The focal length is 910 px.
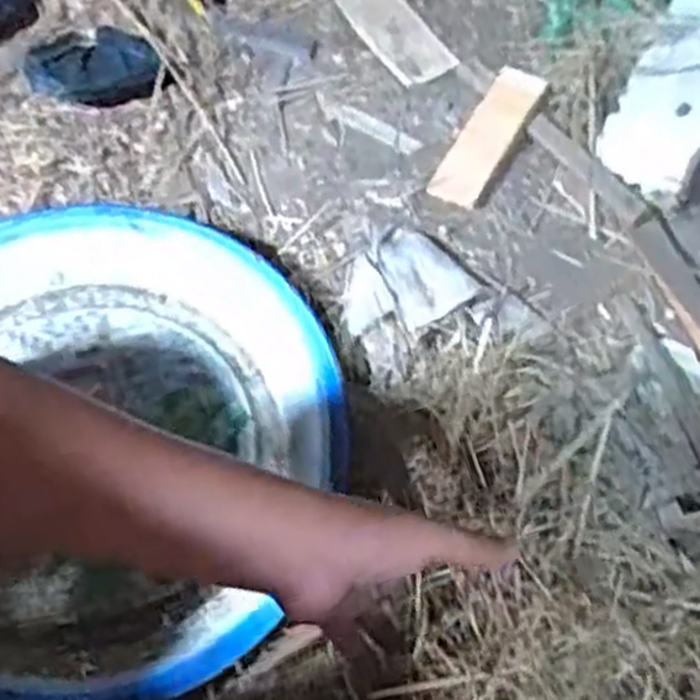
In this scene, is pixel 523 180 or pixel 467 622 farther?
pixel 523 180

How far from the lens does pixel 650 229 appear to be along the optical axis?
0.776m

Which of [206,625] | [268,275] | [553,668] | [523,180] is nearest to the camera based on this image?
[553,668]

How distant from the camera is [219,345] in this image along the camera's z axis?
2.454 feet

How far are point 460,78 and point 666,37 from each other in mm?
198

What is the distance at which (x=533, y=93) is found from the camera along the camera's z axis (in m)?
0.844

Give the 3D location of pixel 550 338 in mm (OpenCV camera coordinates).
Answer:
(168, -9, 754)

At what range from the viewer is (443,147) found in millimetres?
834

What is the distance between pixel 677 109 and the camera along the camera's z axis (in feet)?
2.713

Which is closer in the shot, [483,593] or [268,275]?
[483,593]

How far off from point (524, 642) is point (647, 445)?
225 millimetres

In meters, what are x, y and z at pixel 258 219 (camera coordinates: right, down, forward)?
(-0.078, -0.111, 0.810)

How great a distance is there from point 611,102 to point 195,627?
0.590 m

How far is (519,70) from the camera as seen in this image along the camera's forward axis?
853 millimetres

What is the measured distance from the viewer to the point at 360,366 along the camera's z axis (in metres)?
0.736

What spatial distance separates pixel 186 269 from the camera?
752 millimetres

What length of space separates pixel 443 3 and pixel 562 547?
22.96 inches

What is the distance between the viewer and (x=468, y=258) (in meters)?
0.788

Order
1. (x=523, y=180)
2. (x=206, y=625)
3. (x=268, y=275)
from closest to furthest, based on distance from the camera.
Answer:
1. (x=206, y=625)
2. (x=268, y=275)
3. (x=523, y=180)

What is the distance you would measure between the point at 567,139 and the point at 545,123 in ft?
0.083

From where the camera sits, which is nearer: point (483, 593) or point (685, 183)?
point (483, 593)

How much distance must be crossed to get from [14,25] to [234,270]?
0.341 metres

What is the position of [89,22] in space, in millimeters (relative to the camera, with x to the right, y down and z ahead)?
(-239, -300, 884)
